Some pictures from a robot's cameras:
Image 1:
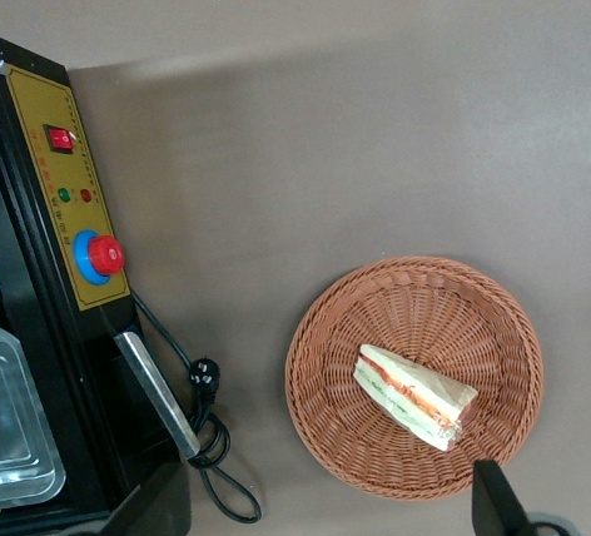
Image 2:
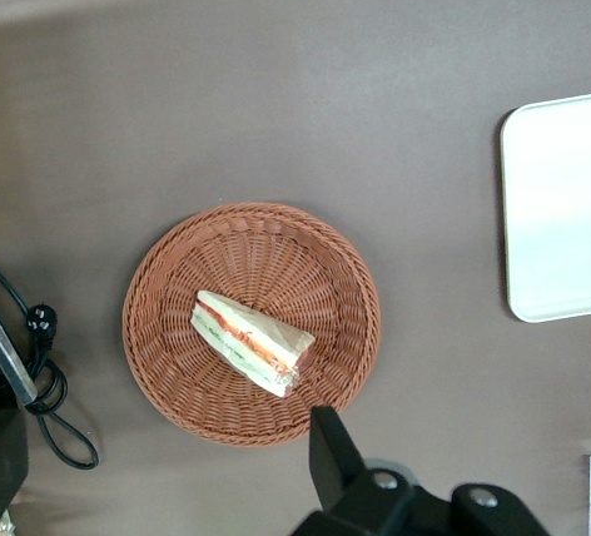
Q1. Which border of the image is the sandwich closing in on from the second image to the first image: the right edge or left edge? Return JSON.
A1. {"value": "right edge"}

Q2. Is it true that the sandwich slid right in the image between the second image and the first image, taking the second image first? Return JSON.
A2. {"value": "yes"}

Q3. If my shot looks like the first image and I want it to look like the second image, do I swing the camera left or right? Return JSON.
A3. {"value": "right"}

